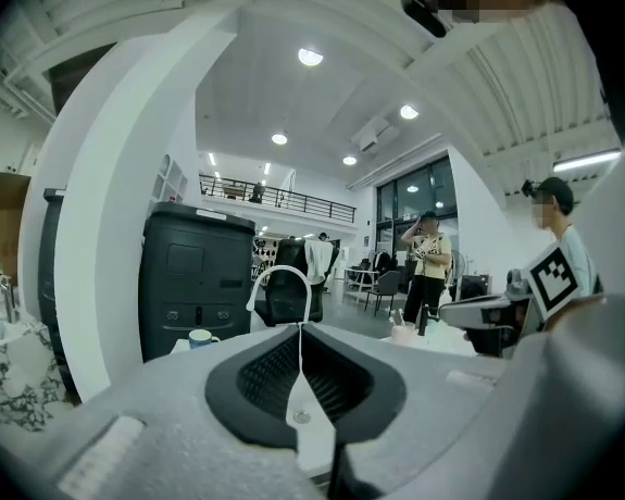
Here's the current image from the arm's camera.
Which has more distance from the camera: pixel (341, 134) or the blue cup near (203, 338)?
Pixel (341, 134).

What depth would a depth sensor at the camera report for pixel (227, 101)?
323 cm.

am i right that pixel (192, 201) is further from camera than pixel (294, 320)
Reply YES or NO.
YES.

Range to pixel (383, 300)?
351 cm.

Estimate depth: pixel (299, 98).
347 cm.

Estimate how far from the lens pixel (246, 101) is.
335 cm.

